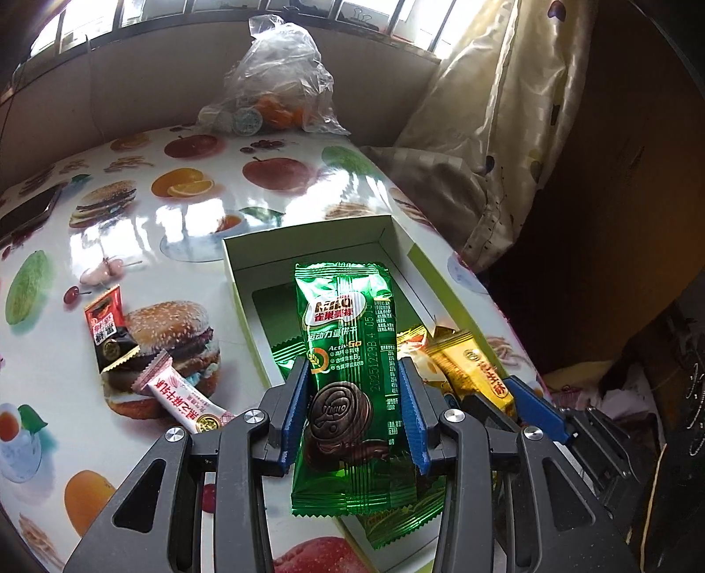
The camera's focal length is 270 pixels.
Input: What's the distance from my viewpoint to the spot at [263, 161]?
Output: Its depth is about 0.309 m.
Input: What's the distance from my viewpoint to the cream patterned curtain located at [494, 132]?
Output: Its depth is about 0.428 m.
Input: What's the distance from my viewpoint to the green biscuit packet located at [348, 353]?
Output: Its depth is about 0.116 m.
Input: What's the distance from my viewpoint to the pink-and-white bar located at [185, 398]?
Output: Its depth is about 0.122 m.
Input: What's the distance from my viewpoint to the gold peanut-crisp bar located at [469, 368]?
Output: Its depth is about 0.150 m.
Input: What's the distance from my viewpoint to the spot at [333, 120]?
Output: Its depth is about 0.364 m.
